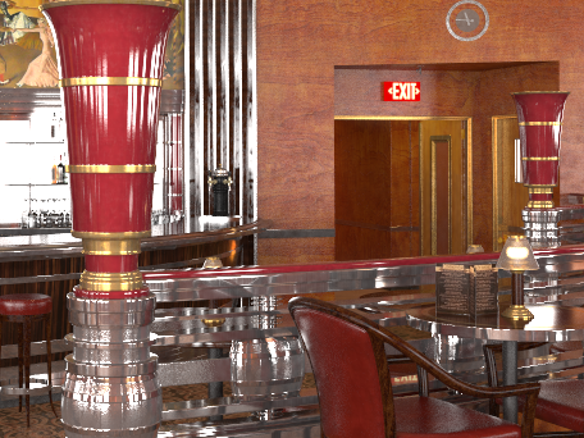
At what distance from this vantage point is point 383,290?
13.9 metres

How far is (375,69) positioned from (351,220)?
12.5ft

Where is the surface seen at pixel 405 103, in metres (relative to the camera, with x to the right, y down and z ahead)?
(1.11, -1.15, 11.44)

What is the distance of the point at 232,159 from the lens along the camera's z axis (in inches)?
410

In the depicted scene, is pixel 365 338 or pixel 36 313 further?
pixel 36 313

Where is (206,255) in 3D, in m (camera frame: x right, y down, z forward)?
(-0.67, 0.29, 8.93)

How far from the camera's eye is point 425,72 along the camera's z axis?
11.5 meters

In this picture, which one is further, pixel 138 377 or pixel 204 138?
pixel 204 138

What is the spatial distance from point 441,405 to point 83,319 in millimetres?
1250

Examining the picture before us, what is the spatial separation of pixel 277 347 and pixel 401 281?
1.75 ft

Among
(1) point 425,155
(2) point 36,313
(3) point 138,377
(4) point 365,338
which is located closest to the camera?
(3) point 138,377

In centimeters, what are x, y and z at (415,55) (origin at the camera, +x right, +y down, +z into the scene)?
(113, -150, 1058)

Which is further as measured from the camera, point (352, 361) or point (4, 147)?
point (4, 147)

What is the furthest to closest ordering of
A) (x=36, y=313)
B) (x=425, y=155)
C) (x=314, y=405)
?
1. (x=425, y=155)
2. (x=36, y=313)
3. (x=314, y=405)

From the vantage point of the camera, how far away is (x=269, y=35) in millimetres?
10424

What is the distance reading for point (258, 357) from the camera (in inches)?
141

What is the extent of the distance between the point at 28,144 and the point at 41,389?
12.8 ft

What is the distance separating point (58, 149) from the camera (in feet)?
33.7

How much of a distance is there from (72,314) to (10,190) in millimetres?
7459

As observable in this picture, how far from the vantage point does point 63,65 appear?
292 cm

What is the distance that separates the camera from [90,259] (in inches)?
117

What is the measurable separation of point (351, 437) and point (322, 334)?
0.30 m

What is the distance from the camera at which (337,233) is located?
15.2 m
